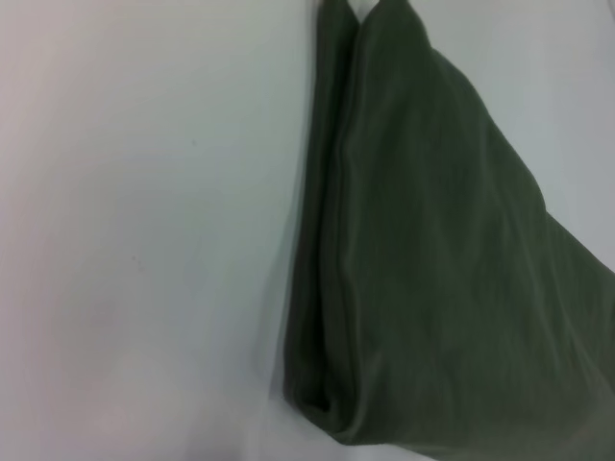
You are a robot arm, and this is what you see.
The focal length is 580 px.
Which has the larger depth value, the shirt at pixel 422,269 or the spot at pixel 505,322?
spot at pixel 505,322
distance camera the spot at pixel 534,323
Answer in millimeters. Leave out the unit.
332
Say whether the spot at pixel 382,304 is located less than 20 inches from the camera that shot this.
Yes
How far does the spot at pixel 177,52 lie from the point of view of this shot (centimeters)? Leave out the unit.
19.3
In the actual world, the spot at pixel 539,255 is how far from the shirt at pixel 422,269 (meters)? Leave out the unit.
0.163
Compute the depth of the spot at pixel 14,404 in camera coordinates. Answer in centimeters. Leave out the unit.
13.6
